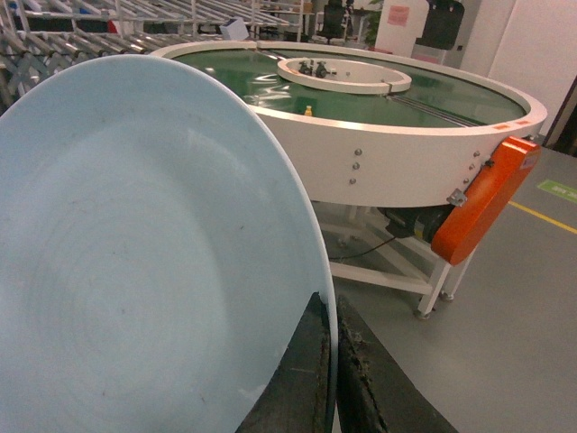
When the orange cover @ (477, 198) and the blue tray @ (144, 262) are compared by distance to the camera, the closer is the blue tray.
The estimated depth of the point at (236, 350) from the camera is 11.3 centimeters.
From the blue tray @ (144, 262) to the point at (13, 395) it is 7.2 centimeters.
The point at (13, 395) has a depth from the camera of 13.8 centimeters.
The distance between the lens and the point at (87, 362) is 13.7 centimeters.
